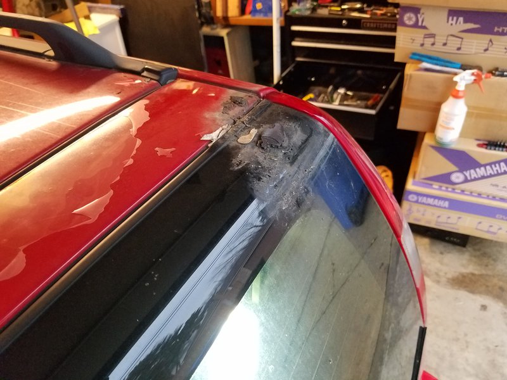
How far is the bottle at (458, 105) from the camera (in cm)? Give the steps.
Endpoints: (476, 69), (437, 142)
Actual span ≈ 31.0 cm
Span in pixels = √((476 - 437)² + (142 - 69)²) = 83 px
Focal length ≈ 380 px
Distance = focal length × actual span / span in pixels = 380 × 31.0 / 83 = 141.9 cm
